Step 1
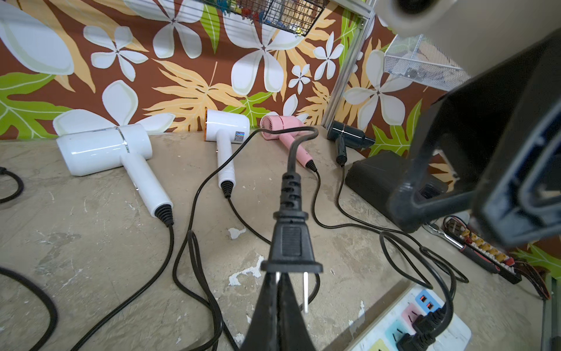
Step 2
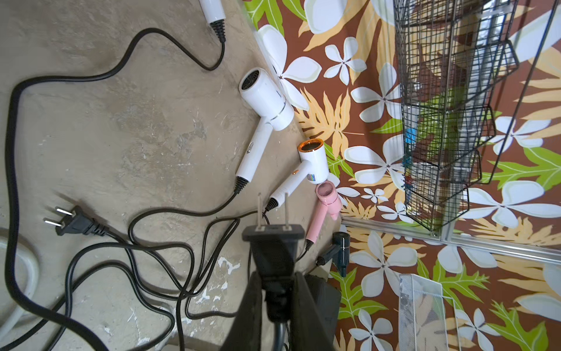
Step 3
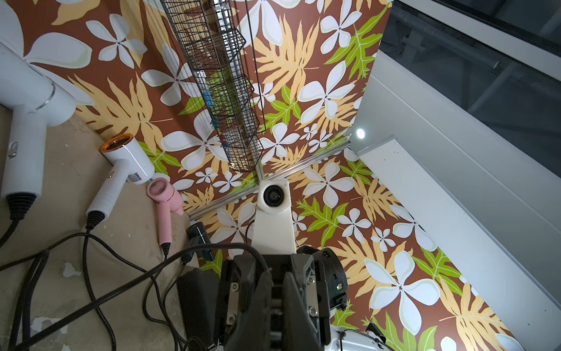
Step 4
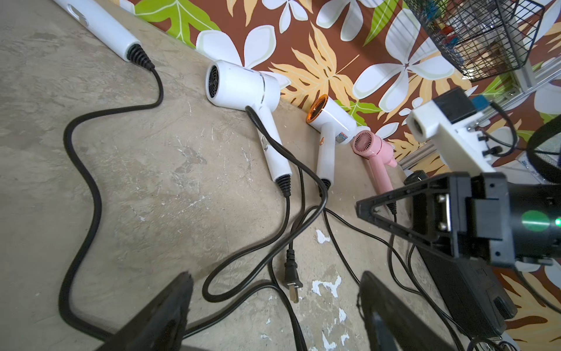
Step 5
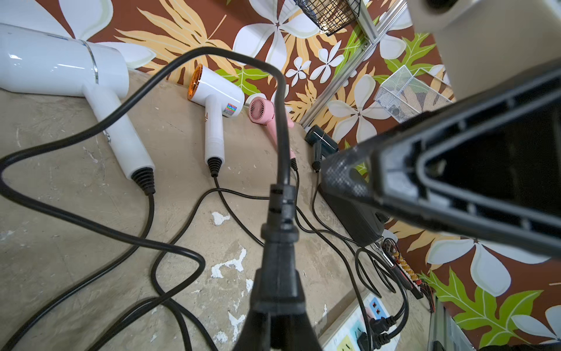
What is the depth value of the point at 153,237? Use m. 0.227 meters
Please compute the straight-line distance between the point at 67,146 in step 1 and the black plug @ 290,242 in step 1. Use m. 0.395 meters
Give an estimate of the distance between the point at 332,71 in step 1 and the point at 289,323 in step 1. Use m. 0.831 meters
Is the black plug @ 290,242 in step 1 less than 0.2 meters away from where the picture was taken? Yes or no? Yes
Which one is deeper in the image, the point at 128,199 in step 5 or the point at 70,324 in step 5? The point at 128,199 in step 5
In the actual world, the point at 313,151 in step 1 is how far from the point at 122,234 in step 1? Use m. 0.504 meters
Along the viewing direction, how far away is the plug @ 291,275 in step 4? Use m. 0.221 meters
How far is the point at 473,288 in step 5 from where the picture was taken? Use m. 0.565 meters
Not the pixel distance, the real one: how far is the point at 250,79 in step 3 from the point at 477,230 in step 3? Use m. 1.151 meters
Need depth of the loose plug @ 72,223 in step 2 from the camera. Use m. 0.201 meters
